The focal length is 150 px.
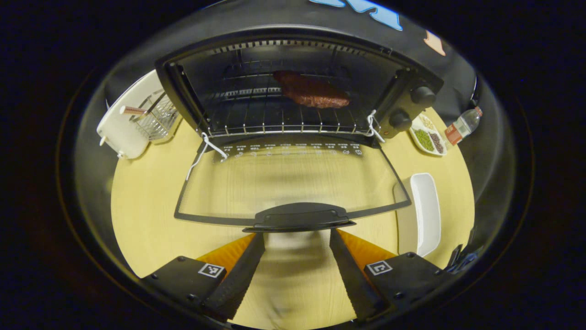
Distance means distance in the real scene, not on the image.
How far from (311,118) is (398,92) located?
0.407 ft

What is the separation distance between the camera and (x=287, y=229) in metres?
0.122

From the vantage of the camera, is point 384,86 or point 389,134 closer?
point 384,86

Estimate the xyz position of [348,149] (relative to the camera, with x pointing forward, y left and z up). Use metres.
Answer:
(0.216, -0.086, 0.034)

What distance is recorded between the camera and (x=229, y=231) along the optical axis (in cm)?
15.7

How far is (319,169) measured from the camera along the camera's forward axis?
0.198 meters

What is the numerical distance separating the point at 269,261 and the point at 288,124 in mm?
198

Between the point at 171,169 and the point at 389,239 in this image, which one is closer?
the point at 389,239

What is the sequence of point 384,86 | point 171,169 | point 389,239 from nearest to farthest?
1. point 384,86
2. point 389,239
3. point 171,169

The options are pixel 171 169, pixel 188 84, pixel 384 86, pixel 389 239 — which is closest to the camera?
pixel 188 84

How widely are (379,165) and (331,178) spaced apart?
0.090 m

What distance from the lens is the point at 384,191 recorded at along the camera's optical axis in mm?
188

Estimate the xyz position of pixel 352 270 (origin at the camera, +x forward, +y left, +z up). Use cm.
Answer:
(7.1, -4.1, -8.0)

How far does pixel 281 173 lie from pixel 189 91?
171 mm

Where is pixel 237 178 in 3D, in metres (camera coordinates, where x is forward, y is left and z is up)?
(0.187, 0.075, -0.017)

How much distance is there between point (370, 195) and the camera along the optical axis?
185mm

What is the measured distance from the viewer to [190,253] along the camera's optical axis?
133mm

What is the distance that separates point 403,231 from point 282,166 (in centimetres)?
20.9

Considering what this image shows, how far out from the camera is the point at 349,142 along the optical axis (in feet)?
0.726

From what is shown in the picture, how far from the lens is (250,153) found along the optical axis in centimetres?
20.4

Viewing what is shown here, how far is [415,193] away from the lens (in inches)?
7.39

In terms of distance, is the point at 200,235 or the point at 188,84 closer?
the point at 188,84

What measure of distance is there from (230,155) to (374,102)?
0.721 ft
